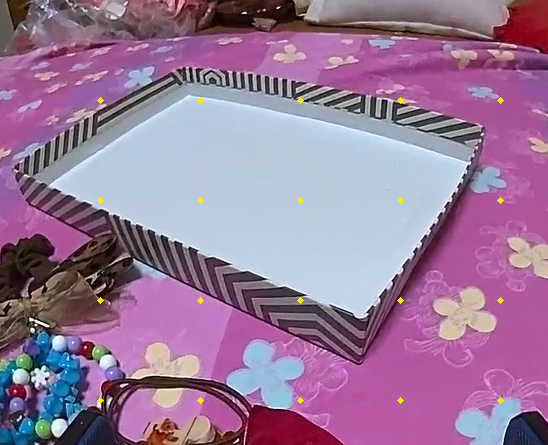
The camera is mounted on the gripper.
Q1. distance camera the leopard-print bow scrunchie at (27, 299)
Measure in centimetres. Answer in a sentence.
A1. The leopard-print bow scrunchie at (27, 299) sits about 25 centimeters away.

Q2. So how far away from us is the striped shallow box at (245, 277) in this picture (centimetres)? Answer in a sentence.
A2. It's about 23 centimeters away.

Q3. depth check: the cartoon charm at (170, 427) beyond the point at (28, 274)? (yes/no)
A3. no

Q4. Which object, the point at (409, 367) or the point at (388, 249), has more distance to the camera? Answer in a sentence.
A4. The more distant is the point at (388, 249).

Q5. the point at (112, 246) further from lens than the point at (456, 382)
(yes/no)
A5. yes

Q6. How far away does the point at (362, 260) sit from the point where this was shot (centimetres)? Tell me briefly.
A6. Close to 28 centimeters.

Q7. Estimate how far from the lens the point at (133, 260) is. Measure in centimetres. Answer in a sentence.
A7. The depth is 30 centimeters.

